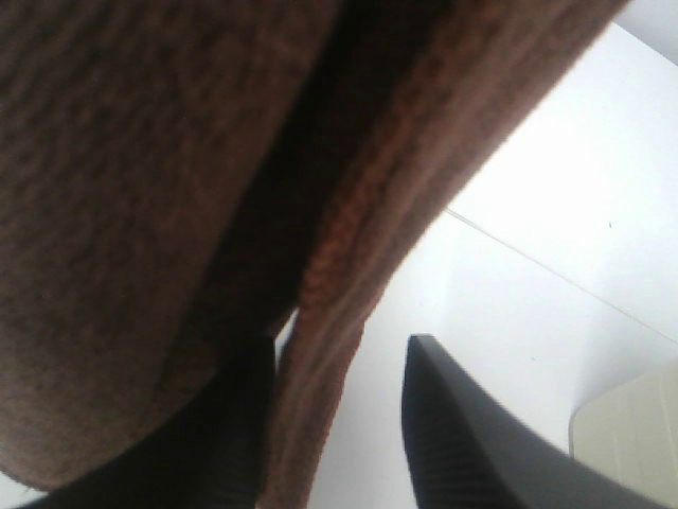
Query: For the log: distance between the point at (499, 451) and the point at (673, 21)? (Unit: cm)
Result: 63.5
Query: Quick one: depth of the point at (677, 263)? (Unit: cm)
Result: 38.2
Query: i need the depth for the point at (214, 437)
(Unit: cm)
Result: 7.7
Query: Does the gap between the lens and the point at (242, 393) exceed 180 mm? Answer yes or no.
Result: No.
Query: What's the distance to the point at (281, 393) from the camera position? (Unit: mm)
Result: 92
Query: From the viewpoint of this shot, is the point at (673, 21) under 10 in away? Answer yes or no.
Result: No.
